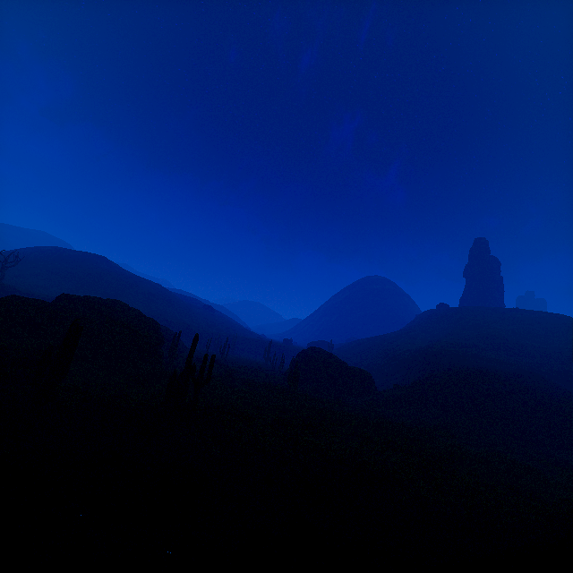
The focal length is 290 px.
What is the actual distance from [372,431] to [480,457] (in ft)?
21.5

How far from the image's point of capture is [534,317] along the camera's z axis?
2603 inches

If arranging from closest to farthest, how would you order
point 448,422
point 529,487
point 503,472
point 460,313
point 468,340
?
point 529,487, point 503,472, point 448,422, point 468,340, point 460,313

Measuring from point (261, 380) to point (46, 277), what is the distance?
61.2 meters

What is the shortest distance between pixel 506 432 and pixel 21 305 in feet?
131

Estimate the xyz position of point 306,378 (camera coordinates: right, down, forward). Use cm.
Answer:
(252, 1149, 3588)

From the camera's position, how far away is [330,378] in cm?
3472

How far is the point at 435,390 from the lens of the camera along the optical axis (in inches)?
1280

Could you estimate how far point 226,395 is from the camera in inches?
795

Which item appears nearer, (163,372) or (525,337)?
(163,372)

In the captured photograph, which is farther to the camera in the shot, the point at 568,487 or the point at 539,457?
the point at 539,457

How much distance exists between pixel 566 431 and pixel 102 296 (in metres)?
78.7

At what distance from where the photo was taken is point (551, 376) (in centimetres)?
4331

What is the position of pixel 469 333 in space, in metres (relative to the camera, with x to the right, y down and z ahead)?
(38.68, 9.93, 60.53)

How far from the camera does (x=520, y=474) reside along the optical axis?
15.8 metres

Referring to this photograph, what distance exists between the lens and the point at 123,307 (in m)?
27.4

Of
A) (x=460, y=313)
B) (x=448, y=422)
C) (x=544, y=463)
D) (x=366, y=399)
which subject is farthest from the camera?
(x=460, y=313)

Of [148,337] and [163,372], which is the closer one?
[163,372]

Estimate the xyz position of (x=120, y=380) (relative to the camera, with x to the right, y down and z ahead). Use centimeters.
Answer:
(-1035, 589, 1786)

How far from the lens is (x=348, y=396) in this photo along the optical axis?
110 ft

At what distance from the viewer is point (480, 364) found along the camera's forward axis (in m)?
42.1

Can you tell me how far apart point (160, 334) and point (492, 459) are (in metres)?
27.4

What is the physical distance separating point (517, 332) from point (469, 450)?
53782 mm
